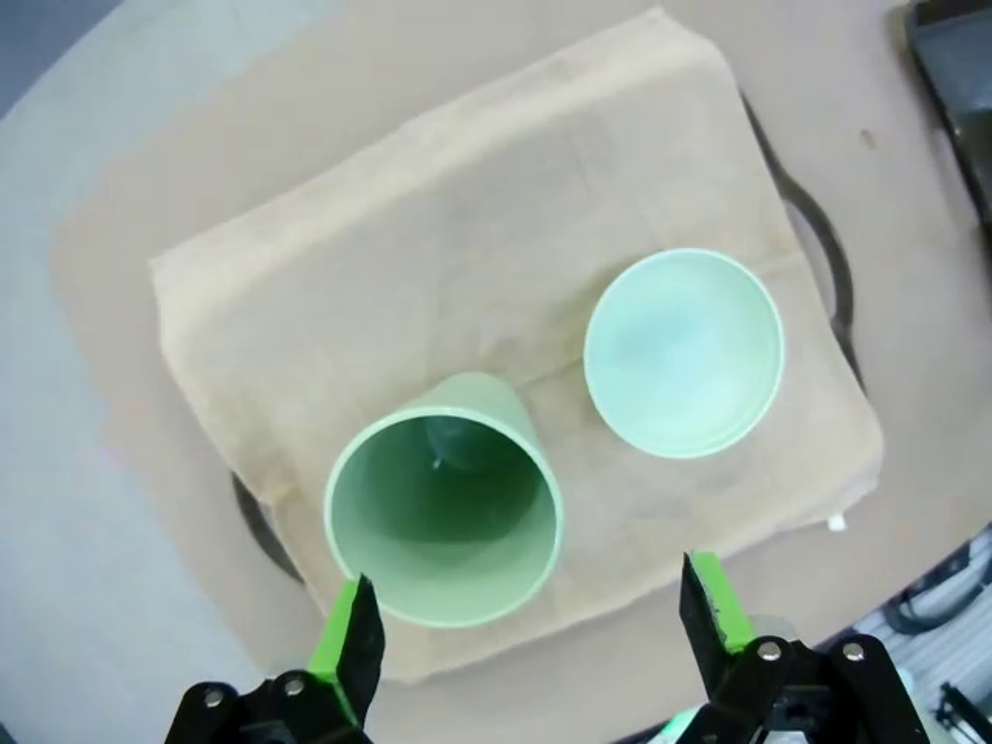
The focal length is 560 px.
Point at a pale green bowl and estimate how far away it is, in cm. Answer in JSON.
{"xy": [684, 363], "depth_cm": 31.3}
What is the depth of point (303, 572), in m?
0.347
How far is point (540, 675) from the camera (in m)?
0.389
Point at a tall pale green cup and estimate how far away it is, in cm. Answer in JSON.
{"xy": [442, 504], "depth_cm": 30.5}
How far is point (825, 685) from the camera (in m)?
0.080
